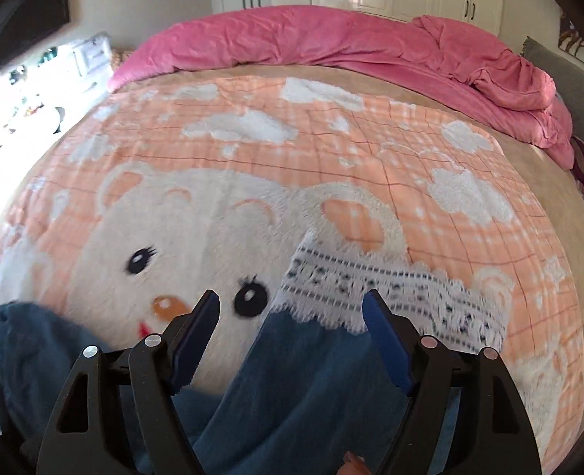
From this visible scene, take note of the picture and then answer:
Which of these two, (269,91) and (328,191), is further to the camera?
(269,91)

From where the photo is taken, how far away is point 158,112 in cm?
36.2

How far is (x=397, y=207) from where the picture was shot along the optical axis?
217 millimetres

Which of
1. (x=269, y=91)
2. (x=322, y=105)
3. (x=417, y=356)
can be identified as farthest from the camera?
(x=269, y=91)

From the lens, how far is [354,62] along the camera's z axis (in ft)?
1.59

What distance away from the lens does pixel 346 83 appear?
436 mm

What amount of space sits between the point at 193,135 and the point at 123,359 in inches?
12.45

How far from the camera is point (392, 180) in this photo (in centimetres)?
23.8

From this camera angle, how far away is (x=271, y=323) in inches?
5.78

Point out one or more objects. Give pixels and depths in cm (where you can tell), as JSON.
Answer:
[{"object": "crumpled pink duvet", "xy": [365, 46], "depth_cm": 45.0}, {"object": "bear-print blanket", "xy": [213, 229], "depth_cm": 20.7}, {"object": "cluttered white dresser", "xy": [60, 72]}]

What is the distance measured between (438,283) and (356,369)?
9.1 centimetres

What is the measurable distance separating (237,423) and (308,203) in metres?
0.19

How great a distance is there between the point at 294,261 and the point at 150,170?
228mm

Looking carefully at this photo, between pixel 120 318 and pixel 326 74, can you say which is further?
pixel 326 74

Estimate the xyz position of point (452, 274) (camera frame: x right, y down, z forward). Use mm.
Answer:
(145, 34, 176)

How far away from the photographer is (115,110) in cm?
40.0

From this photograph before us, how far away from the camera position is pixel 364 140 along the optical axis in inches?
10.95

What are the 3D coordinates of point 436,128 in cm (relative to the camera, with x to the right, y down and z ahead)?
(25.3, -18.9, 32.3)
